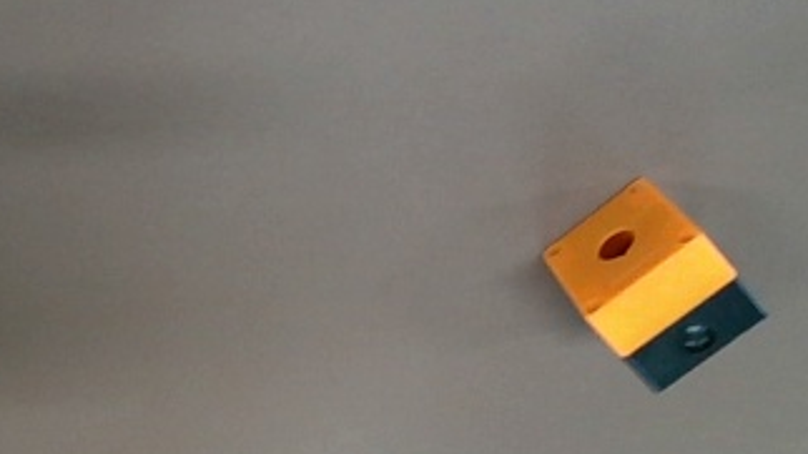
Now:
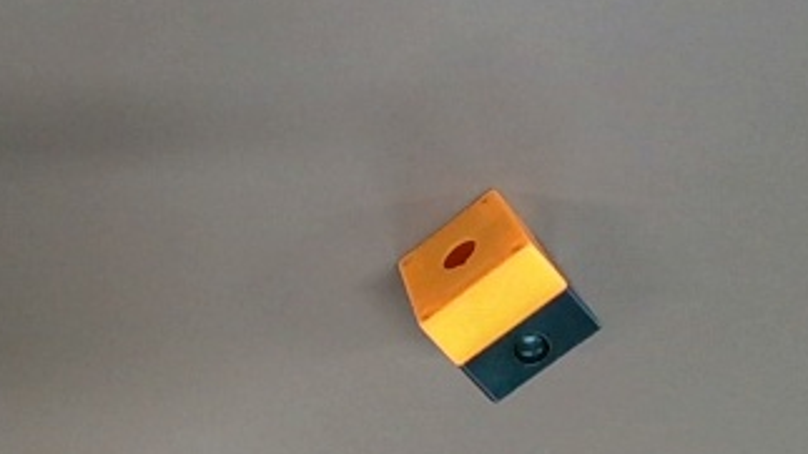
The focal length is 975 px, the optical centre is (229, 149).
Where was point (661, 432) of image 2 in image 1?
[797, 415]
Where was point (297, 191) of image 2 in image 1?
[443, 184]
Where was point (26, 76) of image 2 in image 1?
[171, 73]
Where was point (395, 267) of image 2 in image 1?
[540, 257]
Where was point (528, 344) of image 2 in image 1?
[692, 334]
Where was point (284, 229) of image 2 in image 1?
[429, 222]
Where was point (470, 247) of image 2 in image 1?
[627, 237]
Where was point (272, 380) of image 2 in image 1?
[410, 373]
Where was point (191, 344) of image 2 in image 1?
[331, 340]
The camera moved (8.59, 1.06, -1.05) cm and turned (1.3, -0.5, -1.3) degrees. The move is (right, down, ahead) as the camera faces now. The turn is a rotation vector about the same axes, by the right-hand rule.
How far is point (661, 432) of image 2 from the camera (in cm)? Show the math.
In image 1: (797, 415)
Lens distortion: small
Without the rotation = (797, 415) rotated by (-1.3, 0.5, 1.3) degrees = (806, 453)
Shift in x = 806 - 661 = 145 px
Pixels from centre = 806 - 229 = 577 px
Depth = (focal length * move right - pixels from centre * move ahead) / shift = (975 * 8.59 - 577 * (-1.05)) / 145 = (8375.25 - (-605.85)) / 145 = 8981.1 / 145 = 61.9 cm
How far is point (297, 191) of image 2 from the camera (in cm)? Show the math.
In image 1: (443, 184)
Lens distortion: small
Without the rotation = (443, 184) rotated by (-1.3, 0.5, 1.3) degrees = (451, 211)
Shift in x = 451 - 297 = 154 px
Pixels from centre = 451 - 229 = 222 px
Depth = (focal length * move right - pixels from centre * move ahead) / shift = (975 * 8.59 - 222 * (-1.05)) / 154 = (8375.25 - (-233.1)) / 154 = 8608.35 / 154 = 55.9 cm
